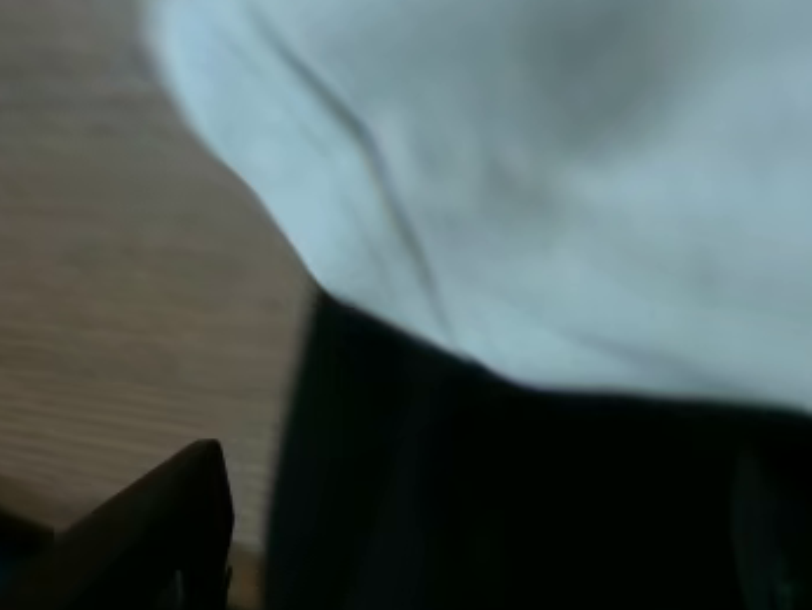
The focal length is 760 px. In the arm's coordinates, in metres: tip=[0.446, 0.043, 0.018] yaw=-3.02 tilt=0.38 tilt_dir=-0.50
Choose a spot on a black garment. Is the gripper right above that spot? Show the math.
Black garment: pixel (491, 500)
Where the gripper would land: (551, 386)
Error right in the picture ≈ -0.010 m
Error up in the picture ≈ -0.023 m
Picture right, in the arm's axes = (cos(yaw), sin(yaw)) = (cos(-3.02), sin(-3.02)) = (-0.993, -0.121)
Picture up, in the arm's axes = (-sin(yaw), cos(yaw)) = (0.121, -0.993)
Move = error right * picture right + error up * picture up = -0.010 * (-0.993, -0.121) + (-0.023) * (0.121, -0.993) = (0.007, 0.024) m
New position = tip + move = (0.446, 0.043) + (0.007, 0.024) = (0.453, 0.067) m
Length of the move = sqrt(0.007^2 + 0.024^2) = 0.025 m
Lined up (within 0.02 m)? 0.025 >= 0.02, so no
